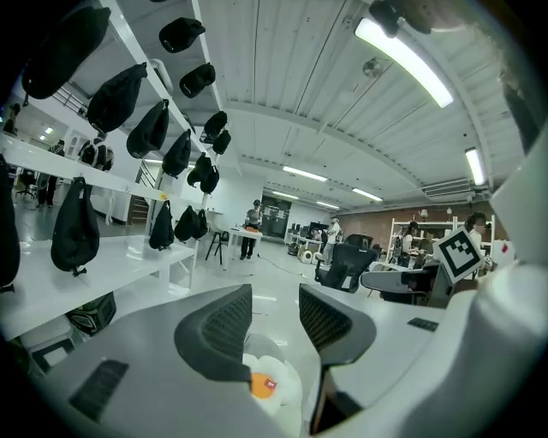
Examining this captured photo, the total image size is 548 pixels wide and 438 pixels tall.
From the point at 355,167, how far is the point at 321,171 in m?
1.031

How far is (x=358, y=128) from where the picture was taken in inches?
68.67

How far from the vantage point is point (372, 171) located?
9.260 ft

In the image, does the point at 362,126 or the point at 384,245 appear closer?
the point at 362,126

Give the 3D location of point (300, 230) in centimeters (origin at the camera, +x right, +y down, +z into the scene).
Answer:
(90.3, 34.6, 472.5)

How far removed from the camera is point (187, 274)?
1.665 metres

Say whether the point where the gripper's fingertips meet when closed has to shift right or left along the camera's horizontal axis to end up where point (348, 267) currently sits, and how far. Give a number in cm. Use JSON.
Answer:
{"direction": "right", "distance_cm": 80.3}

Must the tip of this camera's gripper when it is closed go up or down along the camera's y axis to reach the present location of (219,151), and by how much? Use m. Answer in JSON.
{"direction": "up", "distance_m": 0.727}

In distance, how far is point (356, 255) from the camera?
1.227m

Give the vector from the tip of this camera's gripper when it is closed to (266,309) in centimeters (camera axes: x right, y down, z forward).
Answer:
(-12.4, 98.9, 124.6)

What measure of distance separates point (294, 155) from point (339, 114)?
1644mm

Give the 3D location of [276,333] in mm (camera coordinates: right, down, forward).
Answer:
(-4, 1054, 992)

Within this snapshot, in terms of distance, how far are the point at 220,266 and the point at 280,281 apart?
1.174 metres

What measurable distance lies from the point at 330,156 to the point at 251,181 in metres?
2.755

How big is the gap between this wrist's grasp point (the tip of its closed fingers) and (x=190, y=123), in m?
1.270

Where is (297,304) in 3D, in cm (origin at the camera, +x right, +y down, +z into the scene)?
(28.6, 113.4, 157.9)

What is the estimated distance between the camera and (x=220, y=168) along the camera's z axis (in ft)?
14.172

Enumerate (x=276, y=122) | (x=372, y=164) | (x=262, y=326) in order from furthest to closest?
(x=372, y=164) → (x=276, y=122) → (x=262, y=326)

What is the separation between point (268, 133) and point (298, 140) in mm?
671

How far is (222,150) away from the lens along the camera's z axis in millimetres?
1113

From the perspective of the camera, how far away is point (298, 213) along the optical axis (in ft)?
16.005

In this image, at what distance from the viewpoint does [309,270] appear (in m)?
3.219

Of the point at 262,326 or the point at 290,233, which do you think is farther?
the point at 290,233

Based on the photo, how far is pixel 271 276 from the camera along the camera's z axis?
2421 mm

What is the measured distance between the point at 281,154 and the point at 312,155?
82.2 cm

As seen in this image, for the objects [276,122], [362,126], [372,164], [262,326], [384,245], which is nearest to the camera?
[262,326]

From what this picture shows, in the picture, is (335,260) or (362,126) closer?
(335,260)
